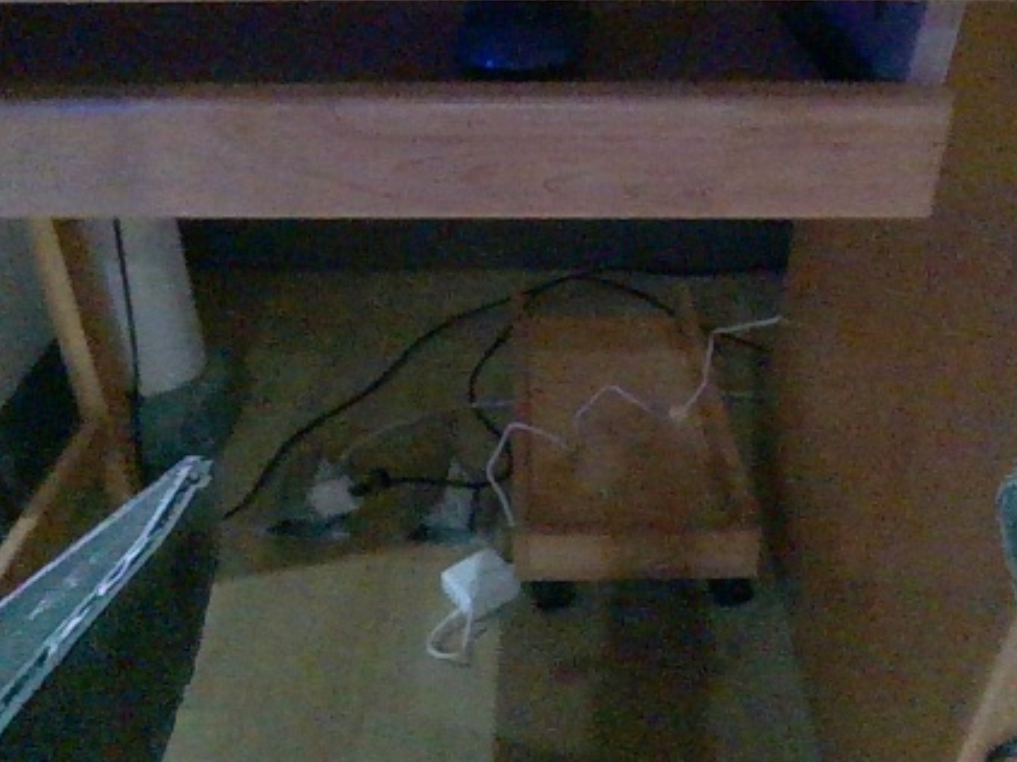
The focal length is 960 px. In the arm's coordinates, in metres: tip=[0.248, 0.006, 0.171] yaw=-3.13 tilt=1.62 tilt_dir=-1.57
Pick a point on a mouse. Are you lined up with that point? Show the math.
Mouse: at (519, 42)
Spot straight below the gripper: (599, 496)
Error right in the picture ≈ -0.009 m
Error up in the picture ≈ 0.279 m
Picture right, in the arm's axes = (cos(yaw), sin(yaw)) = (cos(-3.13), sin(-3.13)) = (-1.000, -0.012)
Picture up, in the arm's axes = (-sin(yaw), cos(yaw)) = (0.012, -1.000)
Move = error right · picture right + error up · picture up = -0.009 · (-1.000, -0.012) + 0.279 · (0.012, -1.000) = (0.012, -0.279) m
Target = tip + move = (0.248, 0.006) + (0.012, -0.279) = (0.260, -0.273) m
Distance to move = √(0.012² + (-0.279)²) = 0.279 m
Lined up (within 0.02 m)? 0.279 ≥ 0.02, so no
